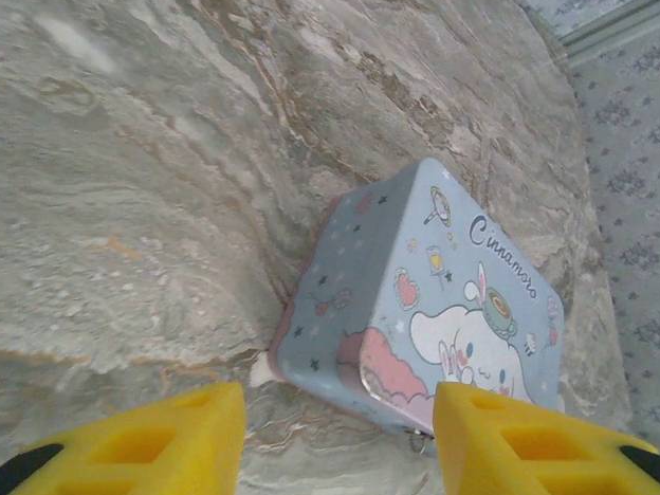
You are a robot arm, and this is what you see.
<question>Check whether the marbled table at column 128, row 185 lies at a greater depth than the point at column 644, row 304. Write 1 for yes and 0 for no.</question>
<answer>0</answer>
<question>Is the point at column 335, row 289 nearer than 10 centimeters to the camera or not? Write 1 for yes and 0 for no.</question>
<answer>0</answer>
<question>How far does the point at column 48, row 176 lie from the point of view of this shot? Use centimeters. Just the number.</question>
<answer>17.1</answer>
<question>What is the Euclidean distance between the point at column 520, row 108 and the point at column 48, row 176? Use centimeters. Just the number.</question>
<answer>49.6</answer>
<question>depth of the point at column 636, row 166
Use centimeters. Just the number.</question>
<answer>62.9</answer>
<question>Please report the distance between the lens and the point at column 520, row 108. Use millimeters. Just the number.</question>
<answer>497</answer>
